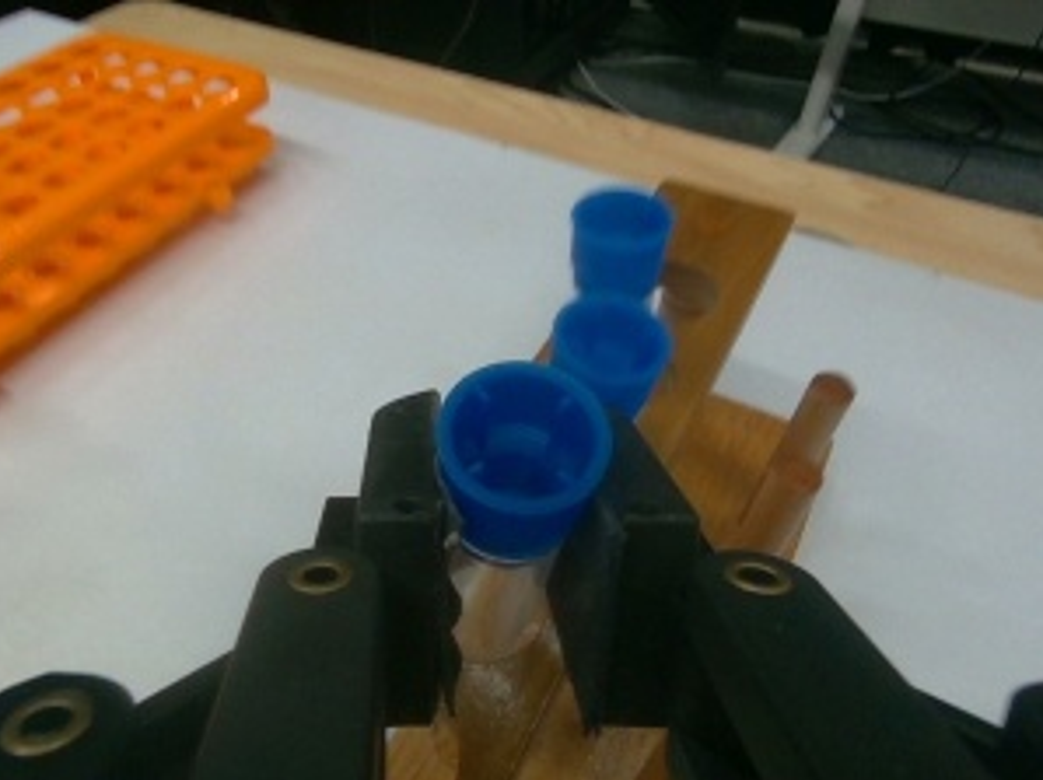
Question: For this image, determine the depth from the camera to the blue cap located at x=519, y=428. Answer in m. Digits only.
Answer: 0.089

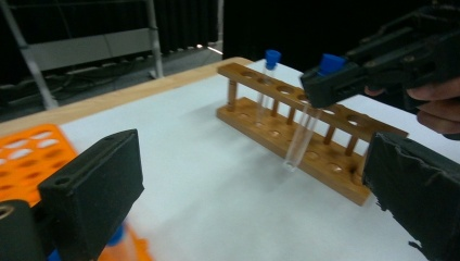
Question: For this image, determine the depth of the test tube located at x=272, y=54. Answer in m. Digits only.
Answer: 0.278

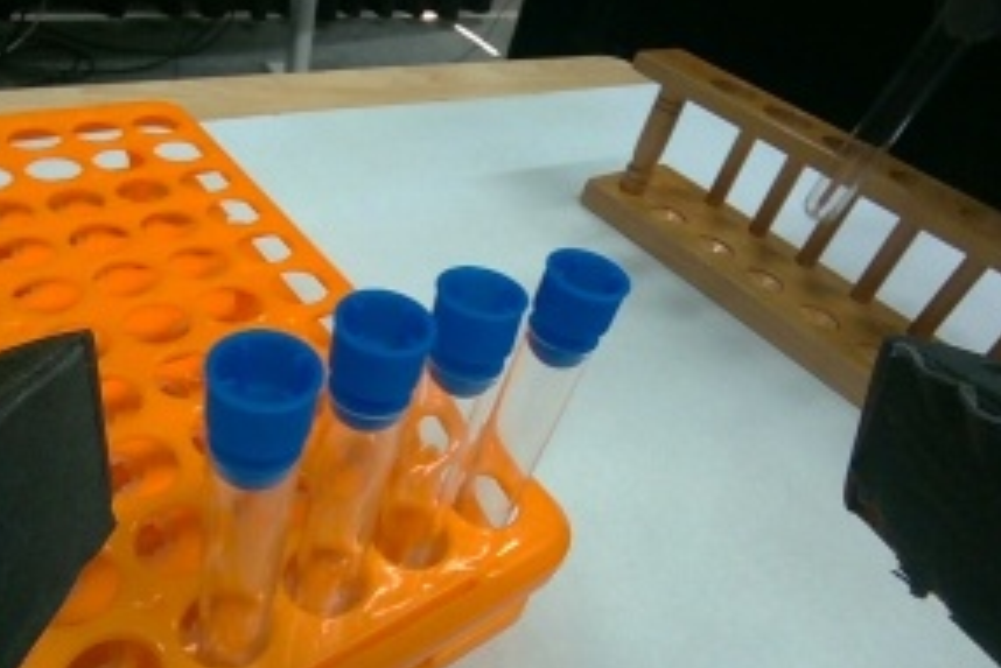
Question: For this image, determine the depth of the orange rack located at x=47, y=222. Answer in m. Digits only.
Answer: 0.236

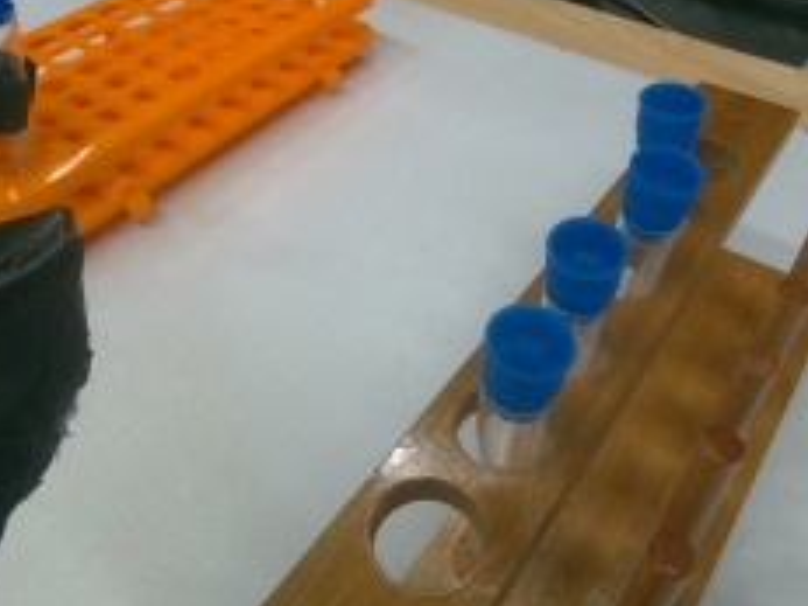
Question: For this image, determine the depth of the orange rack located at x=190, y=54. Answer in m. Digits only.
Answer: 0.382

